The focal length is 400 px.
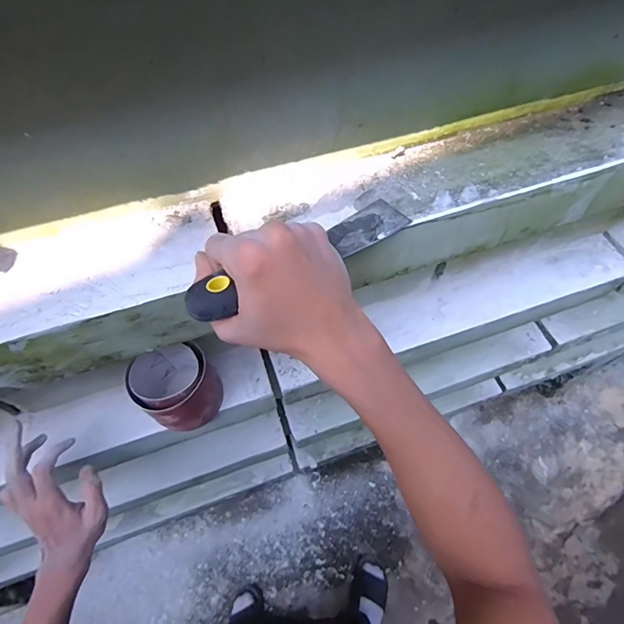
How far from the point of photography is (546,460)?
1.500 metres

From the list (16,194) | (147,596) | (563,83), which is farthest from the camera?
(147,596)

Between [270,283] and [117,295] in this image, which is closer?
[270,283]

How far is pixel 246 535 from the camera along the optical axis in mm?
1362

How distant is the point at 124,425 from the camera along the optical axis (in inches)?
20.88

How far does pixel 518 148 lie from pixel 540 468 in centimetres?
148.1

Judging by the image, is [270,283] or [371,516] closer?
[270,283]

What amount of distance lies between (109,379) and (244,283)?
414 millimetres

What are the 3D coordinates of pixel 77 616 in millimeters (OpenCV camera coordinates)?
(-716, 929, 1222)

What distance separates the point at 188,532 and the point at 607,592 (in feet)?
4.590

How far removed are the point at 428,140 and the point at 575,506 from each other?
62.17 inches

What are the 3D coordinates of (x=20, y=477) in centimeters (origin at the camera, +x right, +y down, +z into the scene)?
(-30.8, 17.5, 42.2)

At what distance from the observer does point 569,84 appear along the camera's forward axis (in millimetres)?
384

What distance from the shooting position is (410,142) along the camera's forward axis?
0.377 meters

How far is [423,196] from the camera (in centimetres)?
35.2

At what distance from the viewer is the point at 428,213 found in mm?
342

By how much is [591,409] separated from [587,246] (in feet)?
4.028

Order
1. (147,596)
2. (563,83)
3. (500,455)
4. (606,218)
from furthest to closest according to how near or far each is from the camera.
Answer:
(500,455), (147,596), (606,218), (563,83)

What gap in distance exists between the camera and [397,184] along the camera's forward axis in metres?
0.360

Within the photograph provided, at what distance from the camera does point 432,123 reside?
365mm

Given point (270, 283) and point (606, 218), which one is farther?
point (606, 218)

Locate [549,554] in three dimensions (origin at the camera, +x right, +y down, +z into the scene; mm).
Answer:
(798, 816, 1344)

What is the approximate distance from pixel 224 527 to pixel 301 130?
4.574 ft
